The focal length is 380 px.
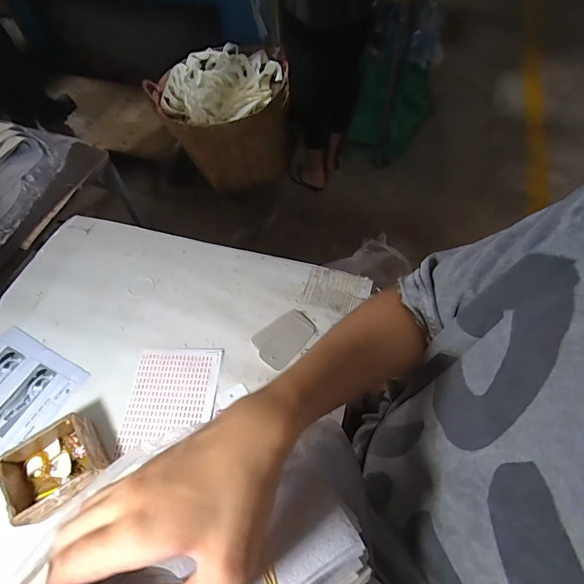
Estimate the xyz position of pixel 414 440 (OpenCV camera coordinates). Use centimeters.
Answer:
(11.3, 13.7, 35.3)

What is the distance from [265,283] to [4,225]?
3.160 ft

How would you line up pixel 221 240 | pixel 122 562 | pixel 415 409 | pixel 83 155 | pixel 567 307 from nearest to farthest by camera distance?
pixel 122 562
pixel 567 307
pixel 415 409
pixel 83 155
pixel 221 240

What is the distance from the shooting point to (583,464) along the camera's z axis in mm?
196

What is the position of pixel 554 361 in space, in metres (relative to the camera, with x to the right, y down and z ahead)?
(0.155, 0.041, 0.226)

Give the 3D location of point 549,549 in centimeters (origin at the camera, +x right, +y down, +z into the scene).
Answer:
(13.4, 13.4, 19.8)

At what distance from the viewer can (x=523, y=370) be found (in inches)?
9.56

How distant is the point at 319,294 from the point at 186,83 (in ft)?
5.772

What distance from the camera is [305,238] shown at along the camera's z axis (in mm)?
1943

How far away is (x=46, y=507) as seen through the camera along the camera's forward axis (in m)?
0.535

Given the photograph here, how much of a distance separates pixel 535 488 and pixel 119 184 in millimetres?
1602

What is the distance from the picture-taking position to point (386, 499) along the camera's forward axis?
367mm

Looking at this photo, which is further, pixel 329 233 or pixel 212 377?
pixel 329 233

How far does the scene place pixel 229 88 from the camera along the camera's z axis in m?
2.036

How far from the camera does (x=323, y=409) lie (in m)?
0.289

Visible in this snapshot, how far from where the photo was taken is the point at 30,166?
1329 millimetres

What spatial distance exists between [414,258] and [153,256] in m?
1.346

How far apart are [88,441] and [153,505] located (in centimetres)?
43.5

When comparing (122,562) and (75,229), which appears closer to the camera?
(122,562)

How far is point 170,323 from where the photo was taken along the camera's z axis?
741mm

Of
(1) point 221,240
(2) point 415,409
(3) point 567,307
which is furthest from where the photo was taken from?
(1) point 221,240

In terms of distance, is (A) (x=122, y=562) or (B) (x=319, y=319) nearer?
(A) (x=122, y=562)

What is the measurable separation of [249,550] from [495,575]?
0.475ft
